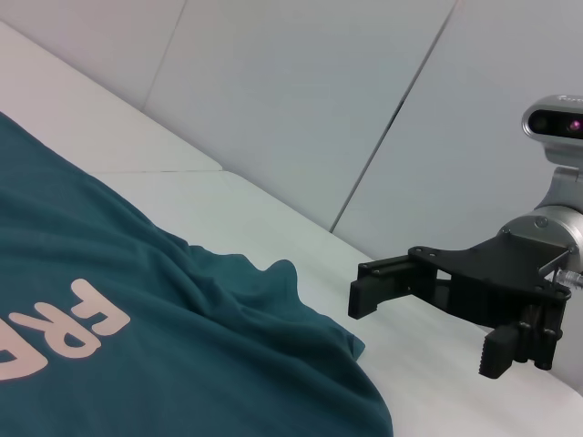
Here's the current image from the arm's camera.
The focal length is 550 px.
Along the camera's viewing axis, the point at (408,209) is 779 mm out.
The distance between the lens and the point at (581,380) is 718 mm.
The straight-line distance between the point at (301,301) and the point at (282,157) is 355 mm.
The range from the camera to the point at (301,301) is 534 mm.
